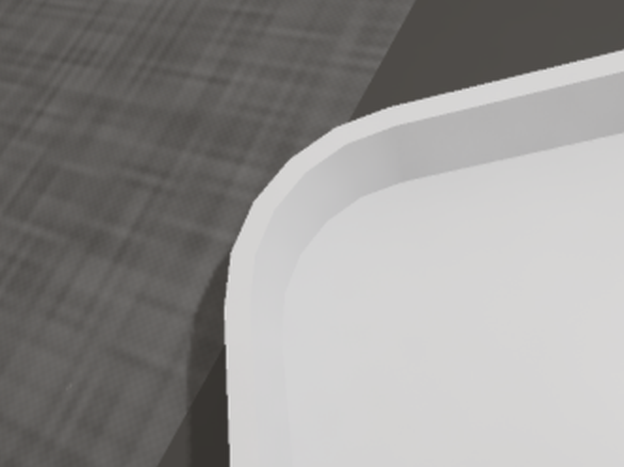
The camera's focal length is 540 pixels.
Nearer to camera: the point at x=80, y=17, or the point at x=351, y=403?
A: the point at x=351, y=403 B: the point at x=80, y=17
A

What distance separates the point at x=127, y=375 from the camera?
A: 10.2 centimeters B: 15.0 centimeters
B

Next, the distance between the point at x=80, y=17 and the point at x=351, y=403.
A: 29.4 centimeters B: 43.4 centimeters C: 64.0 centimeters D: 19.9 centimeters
D

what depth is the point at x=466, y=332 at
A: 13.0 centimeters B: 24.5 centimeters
A

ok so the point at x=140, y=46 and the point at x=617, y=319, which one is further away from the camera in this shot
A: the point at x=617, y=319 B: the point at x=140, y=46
B

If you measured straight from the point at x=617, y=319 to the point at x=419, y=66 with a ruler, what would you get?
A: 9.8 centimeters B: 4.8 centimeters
A

